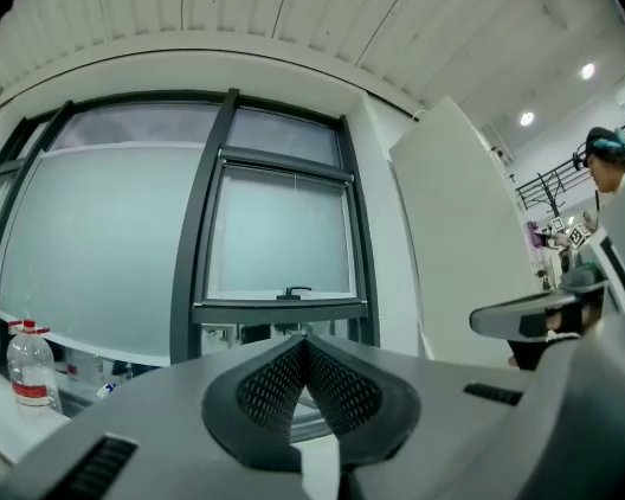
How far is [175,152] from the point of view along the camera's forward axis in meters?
0.820

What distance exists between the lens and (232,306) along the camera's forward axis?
69.6cm

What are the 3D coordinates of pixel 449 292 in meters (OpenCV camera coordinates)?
(0.492, 0.149, 0.550)

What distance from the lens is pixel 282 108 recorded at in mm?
1231

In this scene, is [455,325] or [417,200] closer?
[455,325]

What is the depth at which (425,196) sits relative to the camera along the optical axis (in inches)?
26.86

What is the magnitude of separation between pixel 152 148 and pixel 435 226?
1551mm

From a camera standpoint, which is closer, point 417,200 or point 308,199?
point 417,200

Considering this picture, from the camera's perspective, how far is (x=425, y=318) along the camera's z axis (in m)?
0.623

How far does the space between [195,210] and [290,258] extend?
51.5 centimetres

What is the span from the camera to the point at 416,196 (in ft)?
2.387

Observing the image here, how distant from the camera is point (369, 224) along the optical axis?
1.038 metres

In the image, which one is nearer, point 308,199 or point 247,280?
point 247,280

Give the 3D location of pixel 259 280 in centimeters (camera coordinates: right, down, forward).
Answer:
(-25.4, 14.7, 83.4)

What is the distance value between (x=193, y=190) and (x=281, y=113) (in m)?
1.059

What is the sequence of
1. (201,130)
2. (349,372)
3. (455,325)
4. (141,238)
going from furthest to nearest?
1. (201,130)
2. (141,238)
3. (455,325)
4. (349,372)

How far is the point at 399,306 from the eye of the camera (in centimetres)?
76.3

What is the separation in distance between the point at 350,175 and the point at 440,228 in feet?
2.317

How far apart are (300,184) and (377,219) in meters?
0.517

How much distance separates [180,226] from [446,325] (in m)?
1.199

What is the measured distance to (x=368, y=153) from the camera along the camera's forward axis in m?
1.078

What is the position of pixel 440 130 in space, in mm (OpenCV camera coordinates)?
(552, -506, 592)

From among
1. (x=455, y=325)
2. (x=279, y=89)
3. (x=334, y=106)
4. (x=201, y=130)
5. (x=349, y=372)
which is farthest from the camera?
(x=334, y=106)
